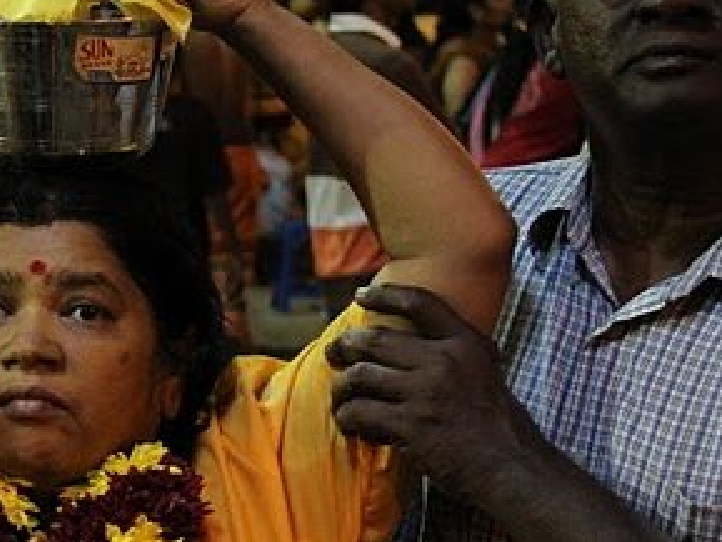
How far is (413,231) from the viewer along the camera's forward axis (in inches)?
102

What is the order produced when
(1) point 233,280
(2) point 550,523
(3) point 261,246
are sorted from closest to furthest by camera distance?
(2) point 550,523
(1) point 233,280
(3) point 261,246

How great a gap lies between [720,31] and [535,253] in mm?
354

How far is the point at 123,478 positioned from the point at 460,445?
0.40 meters

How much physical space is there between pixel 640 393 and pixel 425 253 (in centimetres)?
26

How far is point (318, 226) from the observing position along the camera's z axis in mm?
7432

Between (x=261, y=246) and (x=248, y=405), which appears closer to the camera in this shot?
(x=248, y=405)

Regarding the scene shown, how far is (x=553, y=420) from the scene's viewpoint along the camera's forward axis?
2.56 m

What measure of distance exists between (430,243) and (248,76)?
7.26 metres

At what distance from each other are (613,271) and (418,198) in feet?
0.68

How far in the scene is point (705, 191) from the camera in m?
2.55

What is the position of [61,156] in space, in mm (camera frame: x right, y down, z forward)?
(-307, -118, 2640)

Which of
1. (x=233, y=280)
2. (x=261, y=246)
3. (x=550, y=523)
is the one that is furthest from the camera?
(x=261, y=246)

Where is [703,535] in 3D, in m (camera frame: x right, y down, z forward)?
(0.31, 0.24, 2.42)

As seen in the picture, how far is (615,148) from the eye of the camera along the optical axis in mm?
2554

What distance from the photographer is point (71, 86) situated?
254 cm

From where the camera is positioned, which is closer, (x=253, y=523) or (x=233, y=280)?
(x=253, y=523)

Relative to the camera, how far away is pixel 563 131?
6.35 metres

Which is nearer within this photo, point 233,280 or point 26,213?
point 26,213

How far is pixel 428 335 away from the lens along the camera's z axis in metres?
2.44

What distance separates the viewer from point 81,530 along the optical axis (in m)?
2.60

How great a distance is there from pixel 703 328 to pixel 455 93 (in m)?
7.25

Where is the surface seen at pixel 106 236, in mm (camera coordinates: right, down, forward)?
(-259, -36, 2628)
